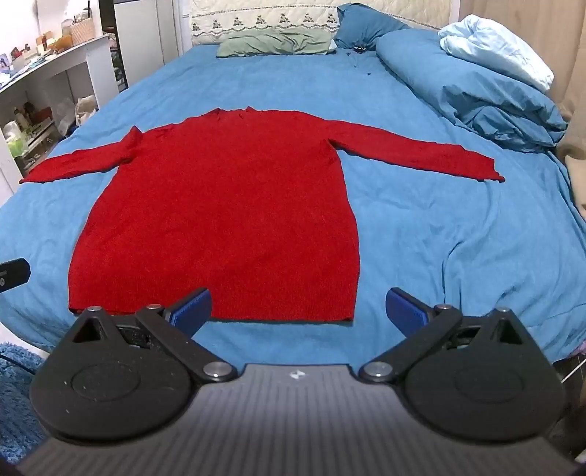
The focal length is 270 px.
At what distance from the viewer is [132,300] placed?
0.888 feet

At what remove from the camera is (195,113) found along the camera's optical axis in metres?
0.66

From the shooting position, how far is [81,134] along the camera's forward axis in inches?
23.59

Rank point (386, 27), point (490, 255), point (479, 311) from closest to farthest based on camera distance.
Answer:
1. point (479, 311)
2. point (490, 255)
3. point (386, 27)

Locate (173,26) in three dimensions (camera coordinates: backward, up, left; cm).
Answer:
(-139.8, 147.2, 88.9)

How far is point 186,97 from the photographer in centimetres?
76.1

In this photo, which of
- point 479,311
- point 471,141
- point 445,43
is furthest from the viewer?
point 445,43

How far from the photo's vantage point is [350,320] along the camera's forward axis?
263mm

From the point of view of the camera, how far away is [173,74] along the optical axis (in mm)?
988

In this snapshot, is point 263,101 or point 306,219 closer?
point 306,219

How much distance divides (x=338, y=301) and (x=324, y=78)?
900 millimetres

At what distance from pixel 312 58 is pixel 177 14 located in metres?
1.19

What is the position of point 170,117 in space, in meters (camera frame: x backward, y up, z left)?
(-0.644, 0.311, 0.345)

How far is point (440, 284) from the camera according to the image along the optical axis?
11.56 inches

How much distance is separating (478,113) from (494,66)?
17.9 centimetres

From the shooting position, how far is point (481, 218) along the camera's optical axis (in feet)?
1.24

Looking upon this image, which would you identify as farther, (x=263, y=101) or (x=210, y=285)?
(x=263, y=101)

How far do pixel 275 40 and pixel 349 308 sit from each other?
1.42 meters

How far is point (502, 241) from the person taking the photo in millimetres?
339

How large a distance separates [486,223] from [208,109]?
0.71 m

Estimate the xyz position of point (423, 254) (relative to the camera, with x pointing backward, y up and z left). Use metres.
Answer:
(-0.328, -0.031, -0.166)

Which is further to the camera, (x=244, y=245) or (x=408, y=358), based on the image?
(x=244, y=245)

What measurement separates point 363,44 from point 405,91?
77.0cm
